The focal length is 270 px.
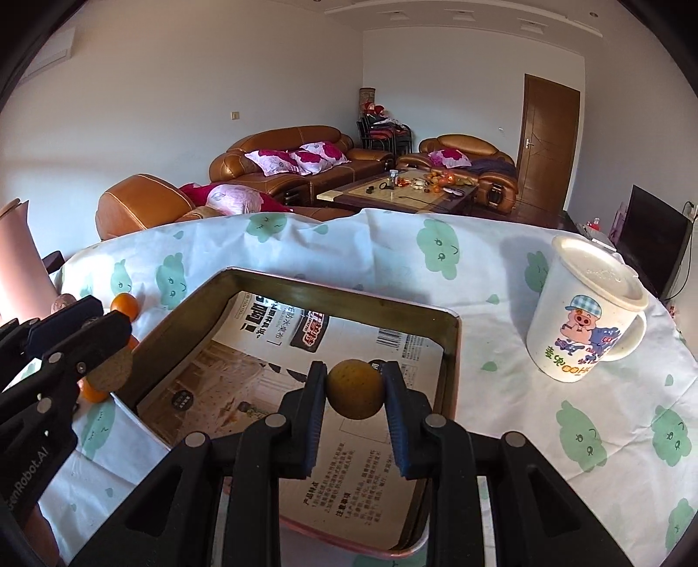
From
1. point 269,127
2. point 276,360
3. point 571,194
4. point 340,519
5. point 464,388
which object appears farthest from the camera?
point 571,194

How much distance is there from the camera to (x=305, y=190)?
81.89 inches

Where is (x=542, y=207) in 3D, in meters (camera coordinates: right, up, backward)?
(2.957, 1.440, -3.217)

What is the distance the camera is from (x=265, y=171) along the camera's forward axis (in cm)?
202.3

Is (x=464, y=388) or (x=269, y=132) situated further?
(x=269, y=132)

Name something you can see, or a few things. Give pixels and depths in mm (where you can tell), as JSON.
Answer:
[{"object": "lidded white cartoon mug", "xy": [587, 314]}, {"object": "pink kettle", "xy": [15, 261]}, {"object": "tin", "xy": [452, 343]}, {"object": "small round brown-yellow fruit", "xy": [355, 387], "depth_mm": 102}]

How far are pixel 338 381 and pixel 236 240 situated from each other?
0.20m

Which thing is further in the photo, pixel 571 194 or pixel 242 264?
pixel 571 194

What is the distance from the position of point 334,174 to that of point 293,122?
3.912ft

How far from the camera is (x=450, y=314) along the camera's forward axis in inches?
6.76

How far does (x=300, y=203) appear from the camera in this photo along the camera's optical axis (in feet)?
6.89

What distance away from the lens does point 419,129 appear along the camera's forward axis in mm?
3484

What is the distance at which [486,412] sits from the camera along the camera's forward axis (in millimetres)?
157

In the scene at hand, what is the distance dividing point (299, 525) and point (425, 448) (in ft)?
0.32

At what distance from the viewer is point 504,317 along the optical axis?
232 mm

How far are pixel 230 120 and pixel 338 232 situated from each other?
2822 millimetres

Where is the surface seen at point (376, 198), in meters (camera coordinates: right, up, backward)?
(0.147, 0.617, -1.535)

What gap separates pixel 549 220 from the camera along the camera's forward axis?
9.492 feet
